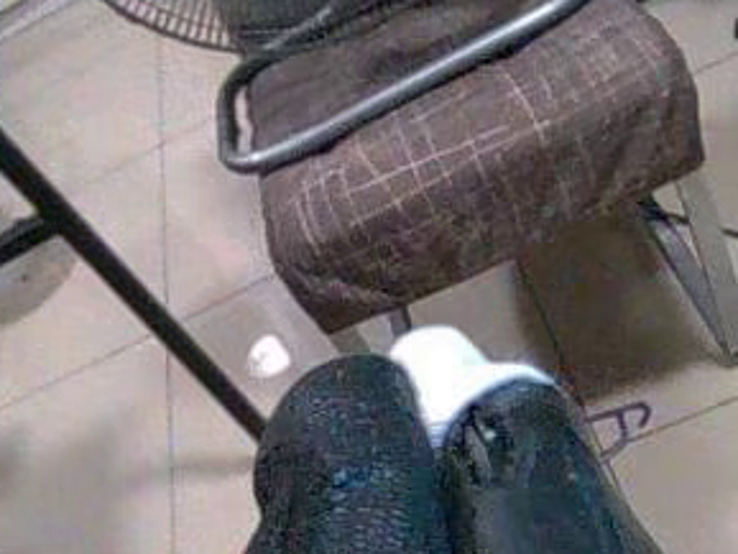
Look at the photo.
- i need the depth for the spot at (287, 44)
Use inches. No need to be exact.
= 45
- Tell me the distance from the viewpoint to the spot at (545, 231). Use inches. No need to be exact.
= 38
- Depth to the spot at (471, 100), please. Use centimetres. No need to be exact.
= 95
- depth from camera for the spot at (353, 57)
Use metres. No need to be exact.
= 1.08
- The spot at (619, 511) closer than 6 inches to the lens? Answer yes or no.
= Yes.
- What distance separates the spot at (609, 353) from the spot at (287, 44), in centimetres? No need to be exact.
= 51
